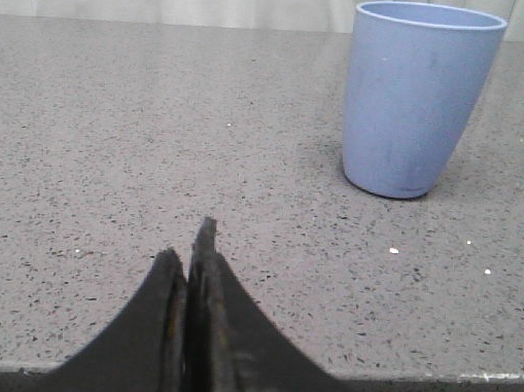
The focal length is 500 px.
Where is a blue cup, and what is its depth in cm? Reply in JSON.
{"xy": [416, 99], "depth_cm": 27.0}
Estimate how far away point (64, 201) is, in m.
0.288
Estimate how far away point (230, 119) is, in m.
0.418
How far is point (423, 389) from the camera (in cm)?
19.1
